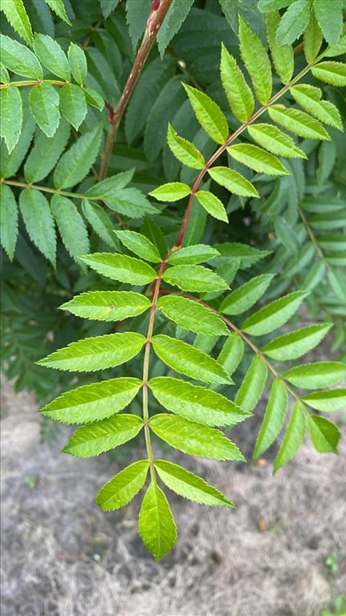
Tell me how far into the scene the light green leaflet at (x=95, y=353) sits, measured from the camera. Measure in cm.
42.8
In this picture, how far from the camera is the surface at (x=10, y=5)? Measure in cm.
41.8
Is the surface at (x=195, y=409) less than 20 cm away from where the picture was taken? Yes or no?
no
